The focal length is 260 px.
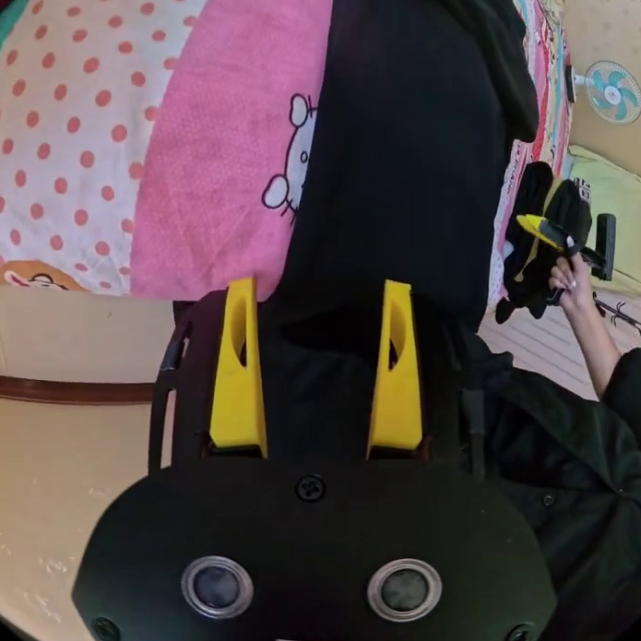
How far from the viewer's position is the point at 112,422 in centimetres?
64.3

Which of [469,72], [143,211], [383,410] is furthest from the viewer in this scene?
[469,72]

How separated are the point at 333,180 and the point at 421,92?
4.80 inches

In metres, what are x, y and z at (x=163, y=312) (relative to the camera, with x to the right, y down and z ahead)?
(-0.485, -0.015, 0.723)

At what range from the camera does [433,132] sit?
17.9 cm

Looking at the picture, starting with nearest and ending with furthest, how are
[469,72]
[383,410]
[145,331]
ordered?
[383,410] → [469,72] → [145,331]

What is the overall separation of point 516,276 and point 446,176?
47.2 centimetres

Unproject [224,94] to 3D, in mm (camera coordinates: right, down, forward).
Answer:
(-51, -116, 97)

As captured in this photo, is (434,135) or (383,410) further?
(434,135)

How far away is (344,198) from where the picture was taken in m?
0.170

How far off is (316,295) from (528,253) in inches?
22.95

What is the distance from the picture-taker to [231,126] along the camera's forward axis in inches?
4.27

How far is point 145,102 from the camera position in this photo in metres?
0.079

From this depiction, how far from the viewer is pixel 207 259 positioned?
14.5 cm

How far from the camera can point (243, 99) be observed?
10.3 cm

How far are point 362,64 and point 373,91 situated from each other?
2.2 cm

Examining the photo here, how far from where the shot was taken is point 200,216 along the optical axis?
4.98 inches

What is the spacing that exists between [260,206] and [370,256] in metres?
0.103

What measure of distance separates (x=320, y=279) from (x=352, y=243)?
38 millimetres

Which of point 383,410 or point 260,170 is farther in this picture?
point 260,170

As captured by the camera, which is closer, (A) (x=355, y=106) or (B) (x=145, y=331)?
(A) (x=355, y=106)

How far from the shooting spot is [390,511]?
4.7 centimetres

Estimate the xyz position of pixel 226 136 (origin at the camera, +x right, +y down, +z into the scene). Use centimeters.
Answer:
(-5.1, -9.6, 11.0)
